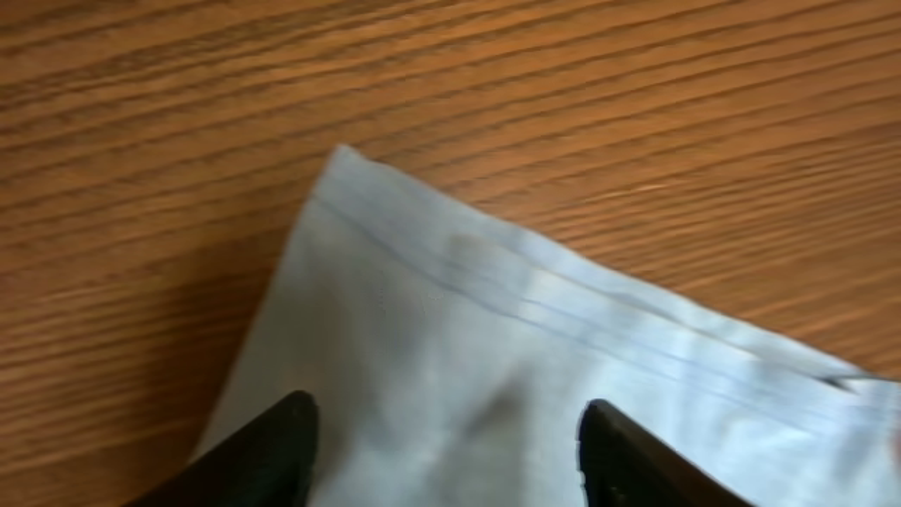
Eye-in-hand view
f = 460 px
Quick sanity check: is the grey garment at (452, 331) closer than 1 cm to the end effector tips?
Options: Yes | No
No
